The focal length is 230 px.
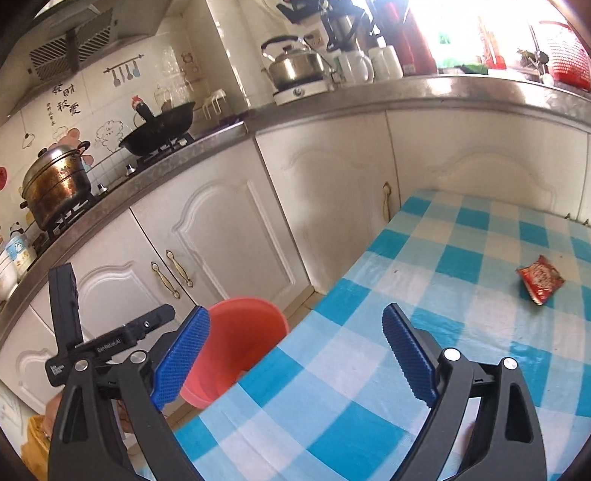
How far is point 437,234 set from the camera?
0.284 m

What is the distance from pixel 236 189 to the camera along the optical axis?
660 millimetres

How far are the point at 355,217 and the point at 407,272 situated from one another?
34.5 centimetres

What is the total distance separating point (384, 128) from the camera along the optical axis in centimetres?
38.3

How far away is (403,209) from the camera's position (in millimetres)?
364

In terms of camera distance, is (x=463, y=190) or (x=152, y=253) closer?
(x=463, y=190)

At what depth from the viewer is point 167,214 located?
53.1cm

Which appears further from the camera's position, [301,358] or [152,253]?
[152,253]

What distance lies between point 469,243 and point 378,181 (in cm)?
26.3

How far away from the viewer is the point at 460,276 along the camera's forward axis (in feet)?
0.702

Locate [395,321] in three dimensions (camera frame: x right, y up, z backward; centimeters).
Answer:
(4.6, -3.7, -9.5)

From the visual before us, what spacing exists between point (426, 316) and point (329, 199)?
452 millimetres

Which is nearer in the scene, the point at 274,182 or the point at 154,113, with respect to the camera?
the point at 274,182

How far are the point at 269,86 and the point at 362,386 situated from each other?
1156 millimetres

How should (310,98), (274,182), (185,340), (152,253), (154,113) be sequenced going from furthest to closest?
(154,113) > (274,182) > (152,253) > (310,98) > (185,340)

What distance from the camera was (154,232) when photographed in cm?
51.4

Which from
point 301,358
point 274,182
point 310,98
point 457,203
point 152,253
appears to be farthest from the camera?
point 274,182

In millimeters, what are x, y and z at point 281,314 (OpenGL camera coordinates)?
(-23, -118, -358)

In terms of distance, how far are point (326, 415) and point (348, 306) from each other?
4.75 inches

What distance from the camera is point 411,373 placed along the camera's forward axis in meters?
0.073

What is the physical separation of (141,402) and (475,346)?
0.769 ft

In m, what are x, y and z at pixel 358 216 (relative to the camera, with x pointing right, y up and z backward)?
(0.160, 0.061, -0.572)

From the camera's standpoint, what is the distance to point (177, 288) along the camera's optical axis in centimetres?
58.3
